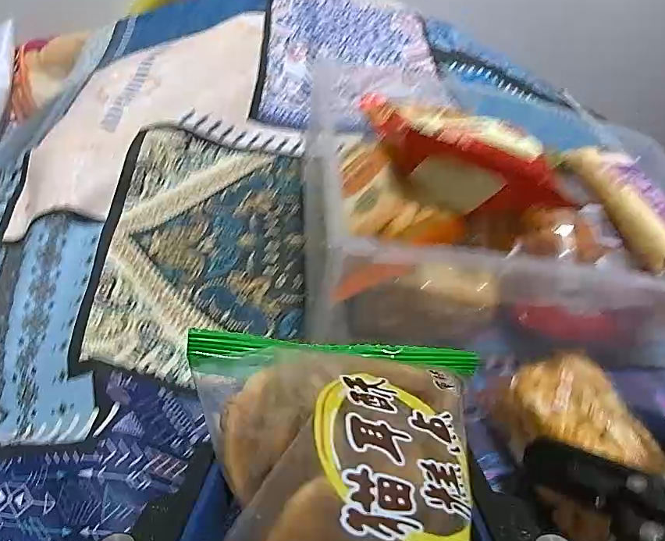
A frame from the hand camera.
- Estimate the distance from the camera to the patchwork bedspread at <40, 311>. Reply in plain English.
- The z-distance from the camera to the patchwork bedspread at <40, 311> is 19.7 centimeters.
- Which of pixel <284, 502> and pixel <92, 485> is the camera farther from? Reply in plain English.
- Between pixel <92, 485> and pixel <284, 502>, the one that lies farther from the camera is pixel <92, 485>.
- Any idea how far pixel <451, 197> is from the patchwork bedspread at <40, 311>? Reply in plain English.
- Pixel <451, 197> and the patchwork bedspread at <40, 311> sit about 19.4 centimeters from each other.
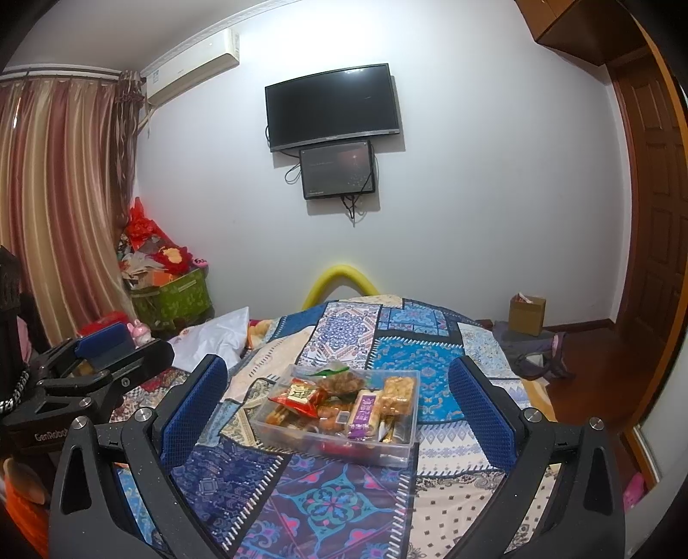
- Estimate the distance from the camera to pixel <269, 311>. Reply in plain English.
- The z-distance from the camera to pixel <269, 311> is 175.0 centimeters.
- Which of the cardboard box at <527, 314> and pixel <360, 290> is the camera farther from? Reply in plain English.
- Between pixel <360, 290> and the cardboard box at <527, 314>, the one that lies farther from the camera is pixel <360, 290>.
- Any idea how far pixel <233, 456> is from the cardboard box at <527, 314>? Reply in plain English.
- Pixel <233, 456> and the cardboard box at <527, 314> sit about 136.7 centimeters from each other.
